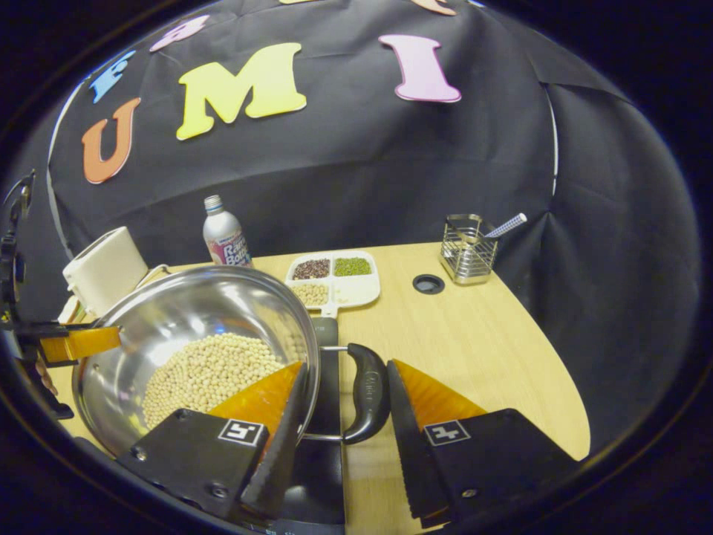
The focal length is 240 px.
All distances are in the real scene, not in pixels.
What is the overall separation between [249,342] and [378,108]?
0.59 meters

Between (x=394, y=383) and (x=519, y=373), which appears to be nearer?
(x=394, y=383)

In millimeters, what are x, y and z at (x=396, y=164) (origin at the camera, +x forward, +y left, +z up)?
(524, -98, 282)

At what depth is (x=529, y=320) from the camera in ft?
0.90

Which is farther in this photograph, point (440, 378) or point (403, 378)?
point (440, 378)

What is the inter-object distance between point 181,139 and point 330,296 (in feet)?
2.03

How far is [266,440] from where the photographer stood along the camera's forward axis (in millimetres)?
57

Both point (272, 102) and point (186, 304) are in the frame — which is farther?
point (272, 102)

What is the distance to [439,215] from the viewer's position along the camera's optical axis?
597mm

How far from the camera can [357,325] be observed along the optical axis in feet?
1.01

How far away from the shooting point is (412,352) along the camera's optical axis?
26.0 centimetres

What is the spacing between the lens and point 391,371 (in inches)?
4.88

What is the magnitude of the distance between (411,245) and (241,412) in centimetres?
46.8

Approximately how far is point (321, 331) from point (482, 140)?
2.073 ft

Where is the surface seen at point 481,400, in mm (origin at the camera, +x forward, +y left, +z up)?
(189, -135, -156)

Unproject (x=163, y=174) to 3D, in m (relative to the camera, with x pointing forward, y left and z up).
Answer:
(0.448, 0.529, 0.300)

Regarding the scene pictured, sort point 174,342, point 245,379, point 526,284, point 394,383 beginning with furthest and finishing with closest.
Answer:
point 526,284
point 174,342
point 245,379
point 394,383

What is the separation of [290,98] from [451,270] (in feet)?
1.86

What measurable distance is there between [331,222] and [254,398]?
54.7 centimetres

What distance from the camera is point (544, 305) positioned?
64.3cm

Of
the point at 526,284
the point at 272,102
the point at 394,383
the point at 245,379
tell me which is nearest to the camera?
the point at 394,383

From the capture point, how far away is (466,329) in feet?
0.93

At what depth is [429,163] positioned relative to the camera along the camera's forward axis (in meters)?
0.52
